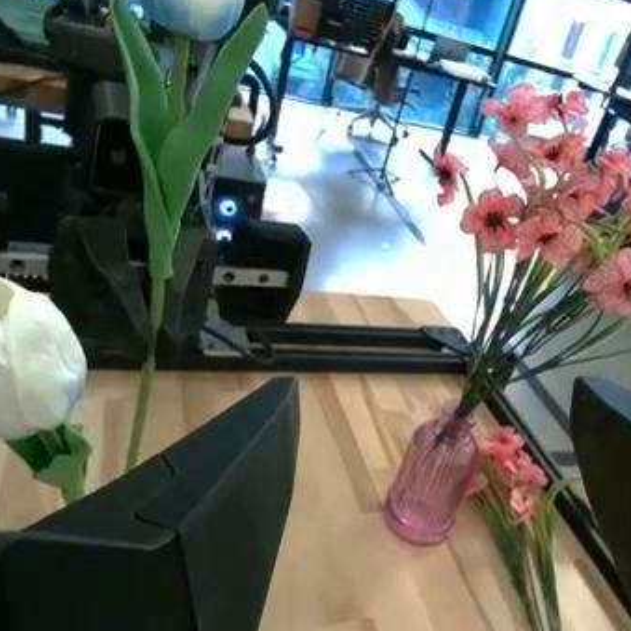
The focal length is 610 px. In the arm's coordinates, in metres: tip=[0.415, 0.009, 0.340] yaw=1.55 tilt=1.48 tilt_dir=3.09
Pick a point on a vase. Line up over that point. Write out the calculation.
Vase: pixel (427, 494)
Spot straight below the gripper: below the picture
Offset right in the picture ≈ 0.094 m
Offset up in the picture ≈ 0.298 m
Picture right, in the arm's axes = (cos(yaw), sin(yaw)) = (cos(1.55), sin(1.55)) = (0.021, 1.000)
Picture up, in the arm's axes = (-sin(yaw), cos(yaw)) = (-1.000, 0.021)
Move = offset right × picture right + offset up × picture up = 0.094 × (0.021, 1.000) + 0.298 × (-1.000, 0.021) = (-0.296, 0.100) m
New position = tip + move = (0.415, 0.009) + (-0.296, 0.100) = (0.119, 0.109) m
Distance to move = √((-0.296)² + 0.100²) = 0.312 m
Lined up to begin with (within 0.02 m)? 0.312 ≥ 0.02, so no
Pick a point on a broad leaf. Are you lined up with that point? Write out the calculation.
Broad leaf: pixel (192, 140)
Spot straight below the gripper: below the picture
Offset right in the picture ≈ -0.087 m
Offset up in the picture ≈ 0.136 m
Picture right, in the arm's axes = (cos(yaw), sin(yaw)) = (cos(1.55), sin(1.55)) = (0.021, 1.000)
Picture up, in the arm's axes = (-sin(yaw), cos(yaw)) = (-1.000, 0.021)
Move = offset right × picture right + offset up × picture up = -0.087 × (0.021, 1.000) + 0.136 × (-1.000, 0.021) = (-0.138, -0.084) m
New position = tip + move = (0.415, 0.009) + (-0.138, -0.084) = (0.277, -0.075) m
Distance to move = √((-0.138)² + (-0.084)²) = 0.162 m
Lined up (within 0.02 m)? 0.162 ≥ 0.02, so no
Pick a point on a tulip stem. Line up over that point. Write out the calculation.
Tulip stem: pixel (159, 281)
Spot straight below the gripper: below the picture
Offset right in the picture ≈ -0.093 m
Offset up in the picture ≈ 0.131 m
Picture right, in the arm's axes = (cos(yaw), sin(yaw)) = (cos(1.55), sin(1.55)) = (0.021, 1.000)
Picture up, in the arm's axes = (-sin(yaw), cos(yaw)) = (-1.000, 0.021)
Move = offset right × picture right + offset up × picture up = -0.093 × (0.021, 1.000) + 0.131 × (-1.000, 0.021) = (-0.133, -0.090) m
New position = tip + move = (0.415, 0.009) + (-0.133, -0.090) = (0.282, -0.081) m
Distance to move = √((-0.133)² + (-0.090)²) = 0.161 m
Lined up to begin with (within 0.02 m)? 0.161 ≥ 0.02, so no
